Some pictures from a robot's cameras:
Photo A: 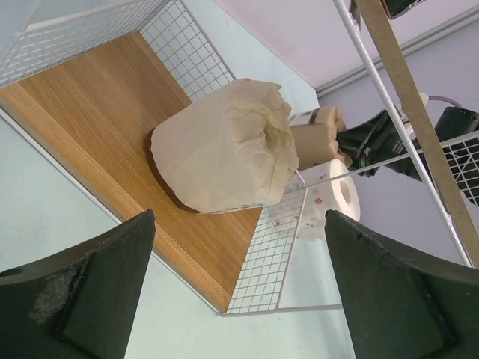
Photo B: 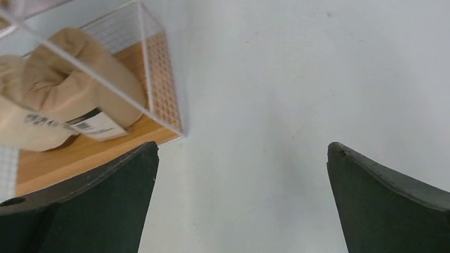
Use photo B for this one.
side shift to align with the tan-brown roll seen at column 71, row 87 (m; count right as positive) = -0.183
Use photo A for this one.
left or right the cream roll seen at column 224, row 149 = left
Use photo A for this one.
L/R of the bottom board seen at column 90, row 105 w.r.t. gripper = left
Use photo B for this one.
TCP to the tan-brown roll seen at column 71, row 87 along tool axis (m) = 0.138
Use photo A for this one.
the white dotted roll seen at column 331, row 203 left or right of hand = right
